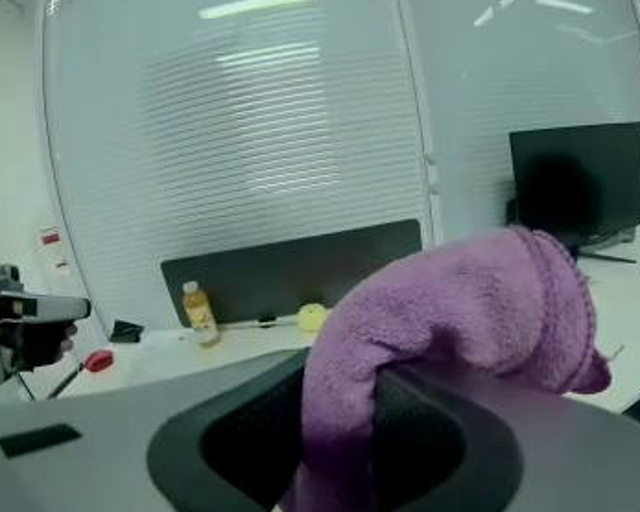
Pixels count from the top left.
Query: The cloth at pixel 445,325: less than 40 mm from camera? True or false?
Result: False
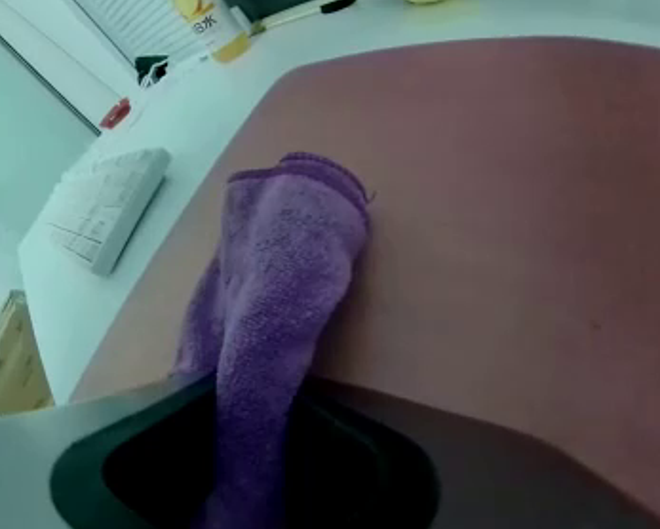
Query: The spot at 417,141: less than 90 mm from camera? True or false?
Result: False
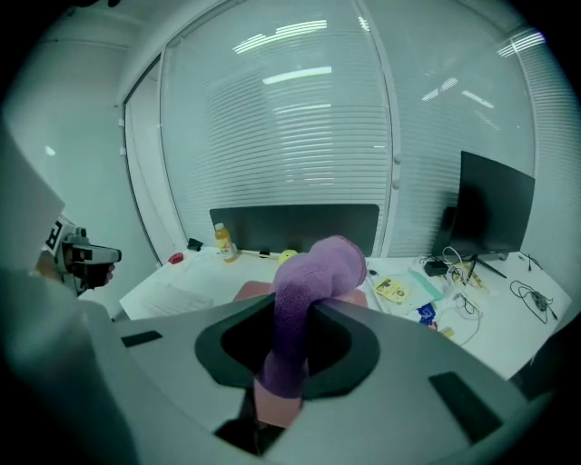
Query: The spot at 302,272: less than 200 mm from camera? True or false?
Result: True
